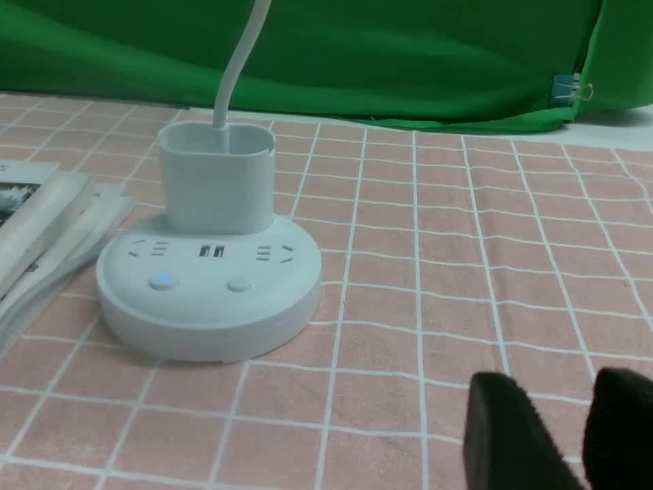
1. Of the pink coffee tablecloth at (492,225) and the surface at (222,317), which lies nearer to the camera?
The surface at (222,317) sits closer.
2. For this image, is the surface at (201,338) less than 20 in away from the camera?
Yes
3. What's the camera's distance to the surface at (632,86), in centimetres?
Around 63.1 cm.
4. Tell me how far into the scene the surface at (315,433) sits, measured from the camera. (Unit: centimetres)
It's 30.1 cm away.
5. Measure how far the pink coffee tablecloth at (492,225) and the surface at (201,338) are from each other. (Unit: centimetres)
The distance is about 25.7 cm.
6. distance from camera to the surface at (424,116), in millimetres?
The surface at (424,116) sits about 663 mm away.
